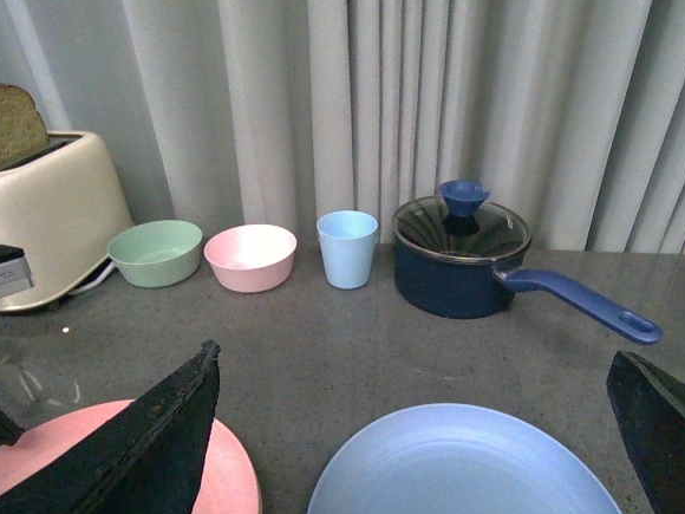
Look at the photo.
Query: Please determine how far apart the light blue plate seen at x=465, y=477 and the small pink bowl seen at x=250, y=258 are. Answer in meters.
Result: 0.408 m
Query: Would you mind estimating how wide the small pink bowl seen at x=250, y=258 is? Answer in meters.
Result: 0.110 m
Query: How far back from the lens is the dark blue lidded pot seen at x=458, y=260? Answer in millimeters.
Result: 505 mm
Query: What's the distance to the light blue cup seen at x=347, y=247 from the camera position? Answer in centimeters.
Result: 56.0 cm
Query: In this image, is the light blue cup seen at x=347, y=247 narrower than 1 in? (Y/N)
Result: N
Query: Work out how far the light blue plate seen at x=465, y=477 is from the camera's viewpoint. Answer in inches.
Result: 14.6 in
